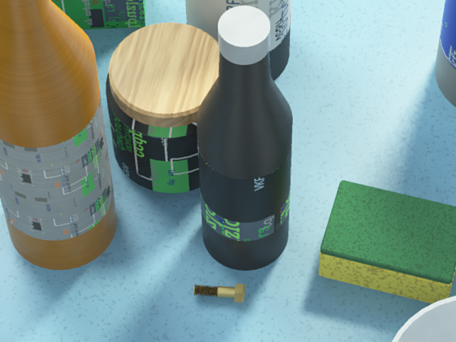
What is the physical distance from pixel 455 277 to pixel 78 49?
0.32 meters

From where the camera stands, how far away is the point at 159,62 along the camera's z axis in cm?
107.1

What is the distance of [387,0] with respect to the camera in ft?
4.00

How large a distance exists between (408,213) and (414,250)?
29 mm

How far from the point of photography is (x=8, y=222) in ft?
3.53

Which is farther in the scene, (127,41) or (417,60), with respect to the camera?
(417,60)

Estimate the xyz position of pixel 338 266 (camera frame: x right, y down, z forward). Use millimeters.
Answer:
(74, 64, 1068)

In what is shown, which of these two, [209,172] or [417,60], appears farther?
[417,60]

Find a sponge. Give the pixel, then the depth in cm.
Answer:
[390,243], 105.8 cm

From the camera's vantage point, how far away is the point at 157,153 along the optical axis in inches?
42.46

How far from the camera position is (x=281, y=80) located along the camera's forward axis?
117.9 centimetres

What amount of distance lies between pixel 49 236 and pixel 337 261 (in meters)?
0.19

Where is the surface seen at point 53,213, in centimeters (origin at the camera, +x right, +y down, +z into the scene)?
(-11.3, 2.7, 103.1)

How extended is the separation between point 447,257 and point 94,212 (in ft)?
0.77

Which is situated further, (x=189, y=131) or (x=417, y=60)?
(x=417, y=60)

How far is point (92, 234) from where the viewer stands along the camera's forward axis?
107.2cm

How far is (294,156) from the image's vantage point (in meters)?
1.14

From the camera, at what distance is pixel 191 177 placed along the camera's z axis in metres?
1.11

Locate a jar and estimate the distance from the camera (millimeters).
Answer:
[160, 103], 1052 millimeters
